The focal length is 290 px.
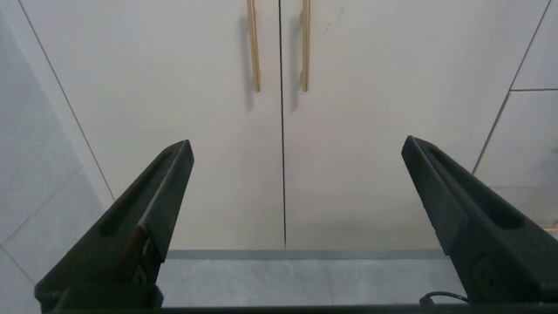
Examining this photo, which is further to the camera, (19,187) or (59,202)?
(59,202)

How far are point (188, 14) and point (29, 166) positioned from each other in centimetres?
38.5

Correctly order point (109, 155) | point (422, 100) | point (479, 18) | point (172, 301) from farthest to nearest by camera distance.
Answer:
point (172, 301) > point (109, 155) > point (422, 100) > point (479, 18)

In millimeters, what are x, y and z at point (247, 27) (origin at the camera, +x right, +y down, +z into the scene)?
(-51, -209, 446)

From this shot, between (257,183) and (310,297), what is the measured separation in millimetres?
365

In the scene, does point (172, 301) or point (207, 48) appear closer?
point (207, 48)

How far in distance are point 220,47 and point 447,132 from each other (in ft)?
1.482

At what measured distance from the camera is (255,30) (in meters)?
0.425

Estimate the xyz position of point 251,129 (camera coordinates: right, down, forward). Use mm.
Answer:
(-55, -59, 551)

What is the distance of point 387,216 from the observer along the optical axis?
0.683m

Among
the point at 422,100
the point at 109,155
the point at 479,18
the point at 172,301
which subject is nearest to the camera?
the point at 479,18

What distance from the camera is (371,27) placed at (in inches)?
17.50

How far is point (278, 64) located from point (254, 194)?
0.294 m

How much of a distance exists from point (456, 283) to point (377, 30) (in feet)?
2.344

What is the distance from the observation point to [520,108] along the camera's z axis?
52.2 cm

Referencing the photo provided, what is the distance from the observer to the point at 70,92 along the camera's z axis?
51.3 centimetres

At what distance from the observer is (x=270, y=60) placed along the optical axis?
18.72 inches

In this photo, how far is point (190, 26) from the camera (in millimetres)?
446

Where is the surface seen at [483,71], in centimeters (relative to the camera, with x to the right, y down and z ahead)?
(34.9, -15.1, 48.3)

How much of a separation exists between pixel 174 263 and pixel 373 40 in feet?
2.527

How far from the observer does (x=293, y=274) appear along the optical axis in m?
0.799

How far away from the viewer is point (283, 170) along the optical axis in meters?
0.608
